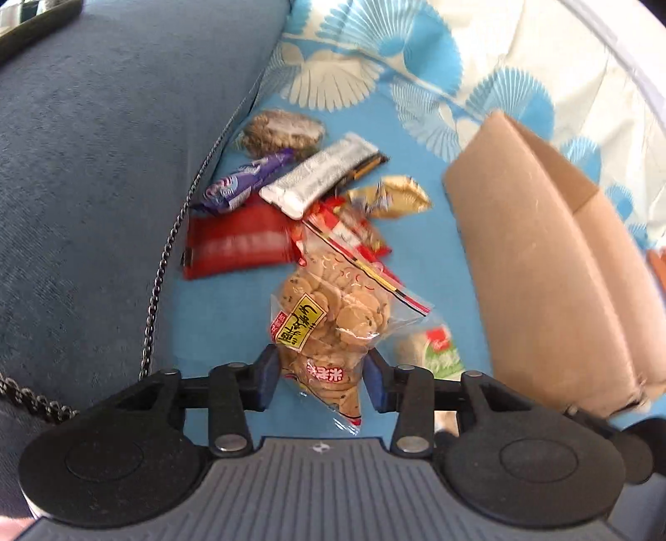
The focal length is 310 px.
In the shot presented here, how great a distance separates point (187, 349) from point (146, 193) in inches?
4.05

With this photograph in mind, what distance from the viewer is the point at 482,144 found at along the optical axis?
30.4 centimetres

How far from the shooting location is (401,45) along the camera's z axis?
380mm

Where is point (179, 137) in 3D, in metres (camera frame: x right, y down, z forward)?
(-0.082, -0.080, 0.149)

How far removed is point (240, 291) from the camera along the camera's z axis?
0.707 feet

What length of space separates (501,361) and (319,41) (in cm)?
48.2

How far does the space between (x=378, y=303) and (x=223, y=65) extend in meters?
0.207

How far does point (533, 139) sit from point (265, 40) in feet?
1.176

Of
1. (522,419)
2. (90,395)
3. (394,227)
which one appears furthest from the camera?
(394,227)

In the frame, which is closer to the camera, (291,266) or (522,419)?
(522,419)

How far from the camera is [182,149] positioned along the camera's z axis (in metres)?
0.158

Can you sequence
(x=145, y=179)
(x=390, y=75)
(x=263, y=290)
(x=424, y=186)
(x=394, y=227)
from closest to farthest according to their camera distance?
(x=145, y=179)
(x=263, y=290)
(x=394, y=227)
(x=424, y=186)
(x=390, y=75)

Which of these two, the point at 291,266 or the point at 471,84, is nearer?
the point at 291,266

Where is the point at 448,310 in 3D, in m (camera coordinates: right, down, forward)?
(0.116, 0.029, 0.274)

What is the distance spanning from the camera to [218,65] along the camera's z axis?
180 millimetres

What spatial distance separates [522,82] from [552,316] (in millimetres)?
522

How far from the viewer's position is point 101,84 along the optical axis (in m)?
0.086

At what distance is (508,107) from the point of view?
465 mm

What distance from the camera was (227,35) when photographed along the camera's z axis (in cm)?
18.6

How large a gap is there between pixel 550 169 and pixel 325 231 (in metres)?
0.360

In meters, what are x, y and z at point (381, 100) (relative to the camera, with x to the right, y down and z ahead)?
(0.088, -0.274, 0.414)

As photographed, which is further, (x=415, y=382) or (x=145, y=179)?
(x=145, y=179)

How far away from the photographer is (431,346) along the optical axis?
0.648 ft
